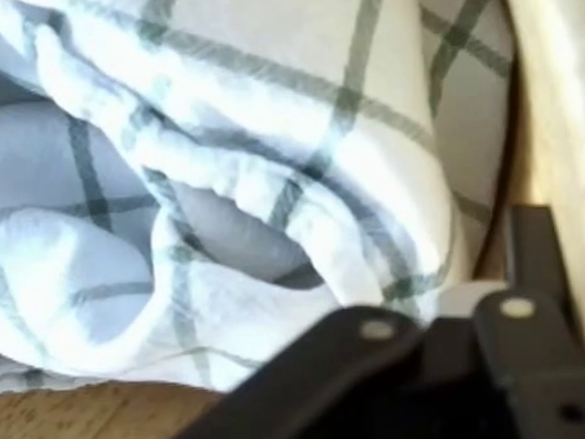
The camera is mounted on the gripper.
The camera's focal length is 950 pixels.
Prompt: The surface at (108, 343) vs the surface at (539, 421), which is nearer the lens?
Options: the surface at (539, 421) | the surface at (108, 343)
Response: the surface at (539, 421)

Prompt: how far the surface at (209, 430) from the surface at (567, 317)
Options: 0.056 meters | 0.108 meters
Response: 0.056 meters

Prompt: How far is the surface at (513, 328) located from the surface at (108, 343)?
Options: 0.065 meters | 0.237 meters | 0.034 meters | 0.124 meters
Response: 0.124 meters

